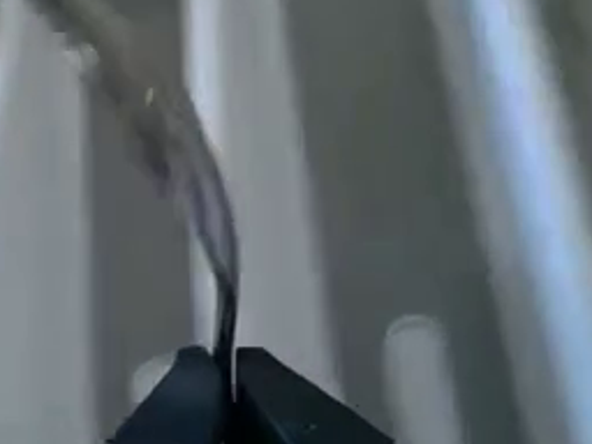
The z-distance from the camera to the spot at (176, 294) is 16.6cm.
The vector from the spot at (176, 294) to the spot at (169, 227) has a length of 1.7cm.
Measured from the camera, the spot at (40, 160) is 18.1cm away.
The estimated distance from the spot at (359, 431) to the spot at (42, 424) is 10.0cm.
The estimated depth of the spot at (359, 431) from the camera is 8.0cm.
Of the spot at (195, 364) and the spot at (75, 112), the shallower in depth is the spot at (195, 364).
The range from the camera to the spot at (42, 424) is 15.5cm.
The range from the camera to the spot at (169, 227) is 17.3cm.
